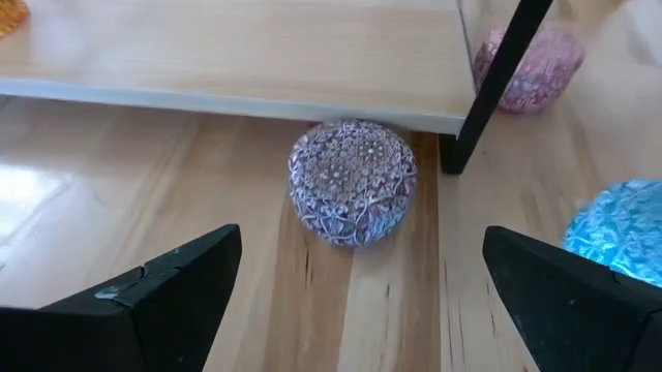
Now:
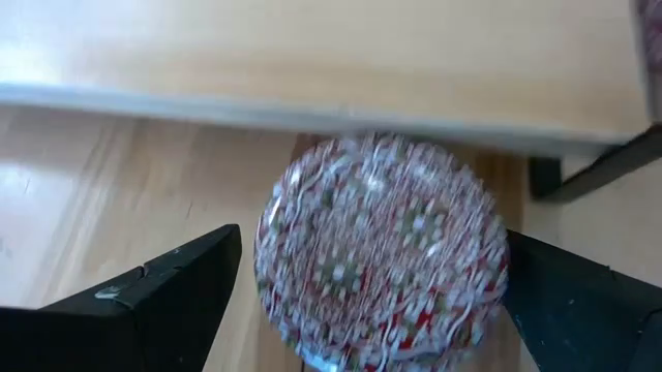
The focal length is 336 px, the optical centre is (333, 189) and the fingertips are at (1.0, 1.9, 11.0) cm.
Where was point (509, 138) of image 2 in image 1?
[411, 118]
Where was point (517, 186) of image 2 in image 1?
[434, 168]
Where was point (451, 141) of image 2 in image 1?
[383, 121]
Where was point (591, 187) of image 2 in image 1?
[467, 157]
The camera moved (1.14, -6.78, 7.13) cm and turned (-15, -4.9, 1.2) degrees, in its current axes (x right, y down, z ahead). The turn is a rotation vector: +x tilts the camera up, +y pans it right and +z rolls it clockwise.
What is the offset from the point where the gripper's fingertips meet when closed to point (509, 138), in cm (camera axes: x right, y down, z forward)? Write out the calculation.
Match in image 1: (411, 118)
Lens distortion: small
Corrected for the turn = (411, 118) rotated by (15, 4.9, -1.2) degrees = (449, 13)
Parallax in y = 13 − 138 = -125 px
Pixels from centre = 13 − 189 = -176 px
Depth = (focal length × move down − pixels from centre × move ahead) / parallax = (336 × (-6.78) − (-176) × 7.13) / (-125) = (-2278.08 − (-1254.88)) / (-125) = -1023.2 / (-125) = 8.2 cm
Right of the camera = (x − centre x) × depth / focal length = (509 − 333) × 8.2 / 336 = 4.3 cm
Down from the camera = (y − centre y) × depth / focal length = (138 − 189) × 8.2 / 336 = -1.2 cm
Offset = (right, down, depth) − fingertips = (4.3, -1.2, 8.2) − (1.0, 1.9, 11.0) = (3.3, -3.1, -2.8) cm
Would closing now pinch that exact spot? no
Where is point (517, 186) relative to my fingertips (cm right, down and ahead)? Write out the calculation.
Match in image 1: (434, 168)
Lens distortion: small
Corrected for the turn = (434, 168) rotated by (15, 4.9, -1.2) degrees = (471, 71)
Parallax in y = 71 − 186 = -115 px
Pixels from centre = 71 − 189 = -118 px
Depth = (focal length × move down − pixels from centre × move ahead) / parallax = (336 × (-6.78) − (-118) × 7.13) / (-115) = (-2278.08 − (-841.34)) / (-115) = -1436.74 / (-115) = 12.5 cm
Right of the camera = (x − centre x) × depth / focal length = (517 − 333) × 12.5 / 336 = 6.8 cm
Down from the camera = (y − centre y) × depth / focal length = (186 − 189) × 12.5 / 336 = -0.1 cm
Offset = (right, down, depth) − fingertips = (6.8, -0.1, 12.5) − (1.0, 1.9, 11.0) = (5.8, -2.0, 1.5) cm
Would closing now pinch that exact spot? no
